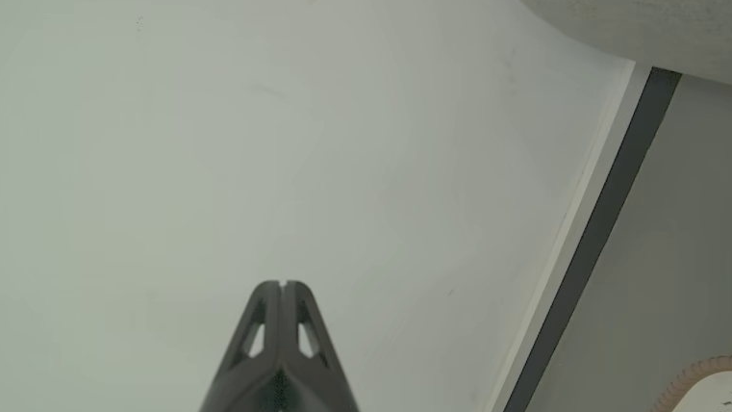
camera to the spot at pixel (138, 28) distance pls
Answer:
47.5 centimeters
camera to the spot at pixel (363, 251) distance pls
Answer:
62.1 centimeters
camera to the spot at pixel (78, 374) distance pls
Answer:
60.2 centimeters
camera to the spot at pixel (577, 362) distance pls
Answer:
71.9 centimeters
camera to the spot at pixel (61, 396) distance pls
Answer:
60.9 centimeters
camera to the spot at pixel (468, 157) distance pls
Answer:
60.2 centimeters
I want to know how far the spot at pixel (275, 178) is from the camera.
Answer:
56.2 centimeters
What's the spatial distance between the spot at pixel (275, 178) and the spot at pixel (61, 396)?
Answer:
47.2 centimeters
